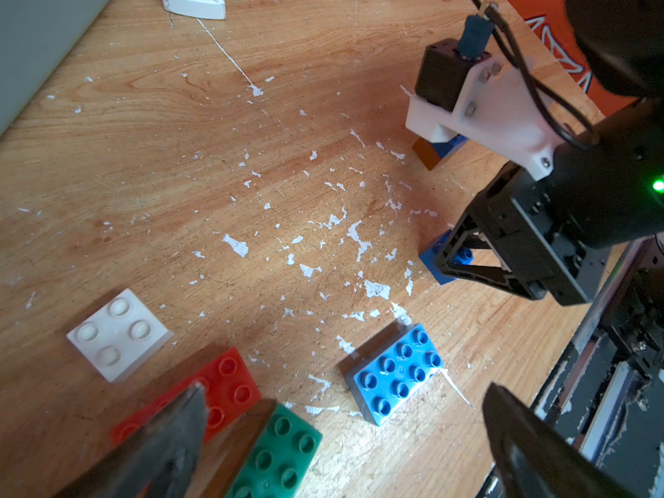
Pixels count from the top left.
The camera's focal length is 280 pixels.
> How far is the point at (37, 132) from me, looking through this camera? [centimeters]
About 18.9 centimeters.
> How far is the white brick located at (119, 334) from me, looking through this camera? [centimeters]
About 15.2 centimeters.
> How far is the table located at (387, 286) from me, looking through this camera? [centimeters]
About 22.9 centimeters.
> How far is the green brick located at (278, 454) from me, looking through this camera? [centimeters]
About 15.5 centimeters.
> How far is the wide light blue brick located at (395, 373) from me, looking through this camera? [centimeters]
About 18.9 centimeters.
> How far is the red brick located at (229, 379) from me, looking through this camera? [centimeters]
About 16.0 centimeters.
